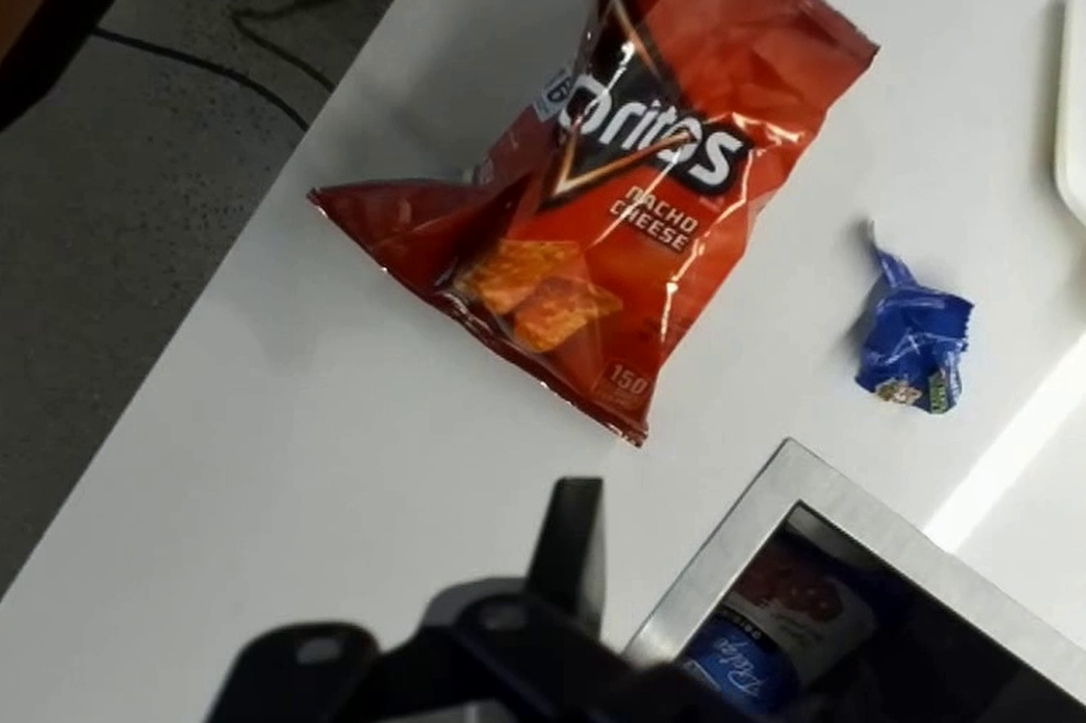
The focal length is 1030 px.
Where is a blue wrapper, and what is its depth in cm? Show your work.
Pixel: (917, 338)
Opposite edges: (872, 318), (967, 324)
Span in the image = √((967 − 872)² + (324 − 318)²) = 95 px
Actual span ≈ 3.4 cm
Depth = focal length × actual span / span in the image = 1030 × 3.4 / 95 = 36.9 cm
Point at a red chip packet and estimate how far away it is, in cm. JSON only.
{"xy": [573, 253], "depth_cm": 31.3}
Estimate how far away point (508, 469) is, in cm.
38.5
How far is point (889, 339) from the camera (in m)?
0.367
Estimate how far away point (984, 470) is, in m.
0.386
